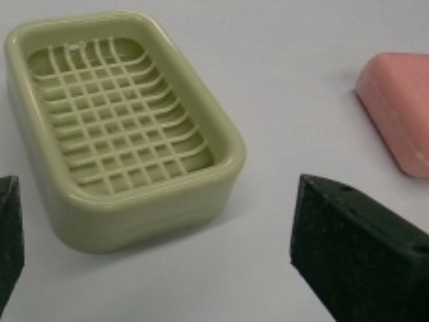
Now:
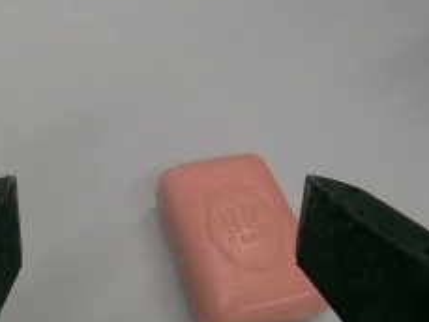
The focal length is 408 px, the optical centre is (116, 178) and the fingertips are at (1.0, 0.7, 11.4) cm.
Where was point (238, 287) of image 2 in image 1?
out of view
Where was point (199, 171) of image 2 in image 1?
[407, 58]
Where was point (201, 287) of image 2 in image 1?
[419, 128]
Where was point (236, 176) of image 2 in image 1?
out of view
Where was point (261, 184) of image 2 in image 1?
out of view
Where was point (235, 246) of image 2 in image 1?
out of view
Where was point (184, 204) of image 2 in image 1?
[399, 75]
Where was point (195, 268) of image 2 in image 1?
[413, 116]
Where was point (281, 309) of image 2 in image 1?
out of view
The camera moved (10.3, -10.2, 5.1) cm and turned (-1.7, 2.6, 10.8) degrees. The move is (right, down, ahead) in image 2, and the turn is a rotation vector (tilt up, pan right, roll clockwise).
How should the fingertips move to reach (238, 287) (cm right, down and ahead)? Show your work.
Same point in image 1: out of view, so can't triangulate
Depth ~ 15.5 cm
Right of the camera = (x - centre x) * depth / focal length = (238 - 116) * 15.5 / 408 = 4.6 cm
Down from the camera = (y - centre y) * depth / focal length = (287 - 178) * 15.5 / 408 = 4.1 cm
From the fingertips = (right, down, depth) - fingertips = (4.6, 4.1, 15.5) - (1.0, 0.7, 11.4) = (3.6, 3.4, 4.1) cm
Between the fingers? no
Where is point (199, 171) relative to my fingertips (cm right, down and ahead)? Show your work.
Same point in image 1: (407, 58)
Lens distortion: small
Corrected for the turn = (407, 58) rotated by (1.7, -2.6, -10.8) degrees = (355, -1)
Parallax in y = -1 - 171 = -172 px
Pixels from centre = -1 - 178 = -179 px
Depth = (focal length * move down - pixels from centre * move ahead) / parallax = (408 * (-10.2) - (-179) * 5.1) / (-172) = (-4161.6 - (-912.9)) / (-172) = -3248.7 / (-172) = 18.9 cm
Right of the camera = (x - centre x) * depth / focal length = (199 - 116) * 18.9 / 408 = 3.8 cm
Down from the camera = (y - centre y) * depth / focal length = (171 - 178) * 18.9 / 408 = -0.3 cm
From the fingertips = (right, down, depth) - fingertips = (3.8, -0.3, 18.9) - (1.0, 0.7, 11.4) = (2.8, -1.0, 7.5) cm
Between the fingers? no
